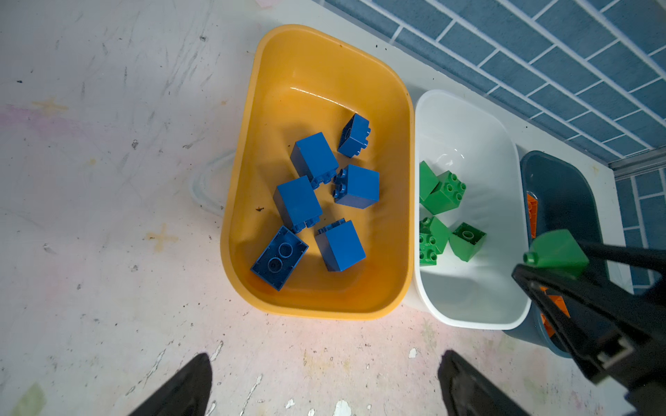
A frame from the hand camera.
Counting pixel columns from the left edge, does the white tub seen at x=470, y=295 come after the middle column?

yes

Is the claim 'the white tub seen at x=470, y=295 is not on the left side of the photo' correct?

yes

